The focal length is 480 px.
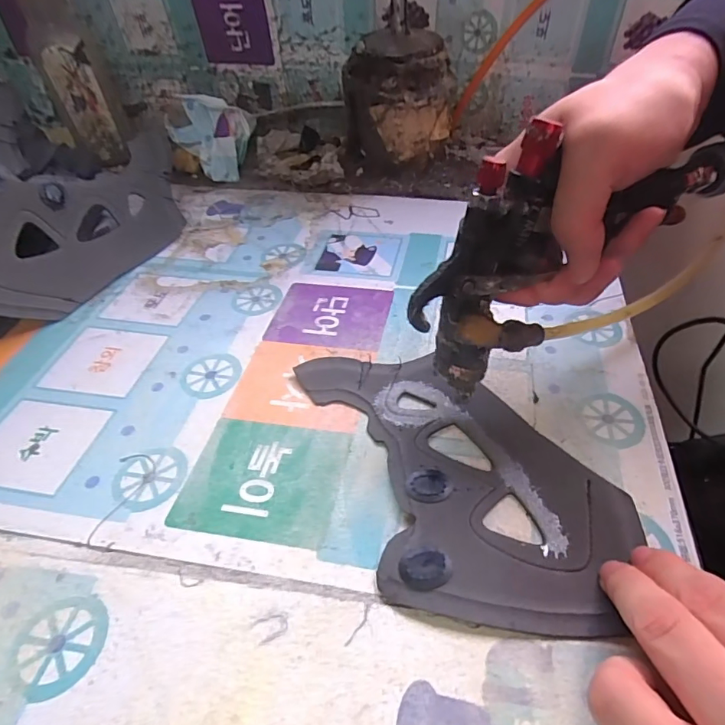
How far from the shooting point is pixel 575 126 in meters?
0.195

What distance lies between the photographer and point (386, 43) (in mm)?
438

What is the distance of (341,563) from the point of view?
234 millimetres

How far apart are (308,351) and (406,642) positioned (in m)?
0.195

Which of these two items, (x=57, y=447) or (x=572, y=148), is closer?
(x=572, y=148)

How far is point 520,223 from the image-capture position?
214 millimetres

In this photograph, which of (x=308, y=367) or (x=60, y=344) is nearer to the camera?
(x=308, y=367)

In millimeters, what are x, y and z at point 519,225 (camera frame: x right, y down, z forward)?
(73, -63, 215)

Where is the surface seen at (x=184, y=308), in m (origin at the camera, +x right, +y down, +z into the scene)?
(-0.139, -0.043, 0.387)

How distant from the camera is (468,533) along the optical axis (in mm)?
231

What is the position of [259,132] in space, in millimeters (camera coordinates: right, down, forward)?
(-131, -296, 624)

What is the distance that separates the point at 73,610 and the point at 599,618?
23.8cm

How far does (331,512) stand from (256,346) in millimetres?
144

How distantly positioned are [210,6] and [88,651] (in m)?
0.643

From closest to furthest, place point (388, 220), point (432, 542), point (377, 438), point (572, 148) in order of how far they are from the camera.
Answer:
point (572, 148) → point (432, 542) → point (377, 438) → point (388, 220)

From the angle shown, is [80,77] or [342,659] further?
[80,77]

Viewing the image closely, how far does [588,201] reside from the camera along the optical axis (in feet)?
0.663

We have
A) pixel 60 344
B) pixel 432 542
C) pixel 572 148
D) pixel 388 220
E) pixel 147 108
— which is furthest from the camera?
pixel 147 108

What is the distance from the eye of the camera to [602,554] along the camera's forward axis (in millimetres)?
219

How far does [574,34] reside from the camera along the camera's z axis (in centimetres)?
50.6

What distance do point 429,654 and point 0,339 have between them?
37.2 centimetres

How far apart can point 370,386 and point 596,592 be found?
0.166 meters

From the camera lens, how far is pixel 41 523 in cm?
26.6
